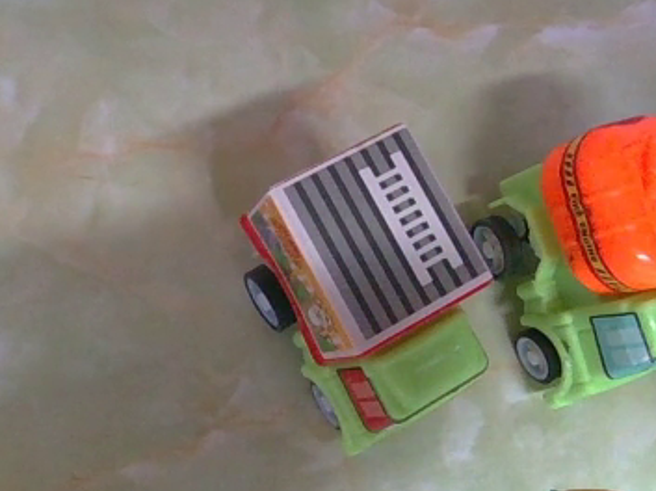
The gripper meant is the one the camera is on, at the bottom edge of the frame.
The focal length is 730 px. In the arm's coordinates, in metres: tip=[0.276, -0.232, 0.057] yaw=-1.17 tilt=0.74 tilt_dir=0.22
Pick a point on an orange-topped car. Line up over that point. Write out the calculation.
Orange-topped car: at (612, 252)
Spot straight below the gripper: (202, 458)
Error right in the picture ≈ 0.065 m
Error up in the picture ≈ 0.035 m
Picture right, in the arm's axes = (cos(yaw), sin(yaw)) = (cos(-1.17), sin(-1.17)) = (0.390, -0.921)
Picture up, in the arm's axes = (-sin(yaw), cos(yaw)) = (0.921, 0.390)
Move = error right × picture right + error up × picture up = 0.065 × (0.390, -0.921) + 0.035 × (0.921, 0.390) = (0.058, -0.046) m
Target = tip + move = (0.276, -0.232) + (0.058, -0.046) = (0.334, -0.278) m
Distance to move = √(0.058² + (-0.046)²) = 0.074 m
Lined up already (within 0.02 m)? 0.074 ≥ 0.02, so no
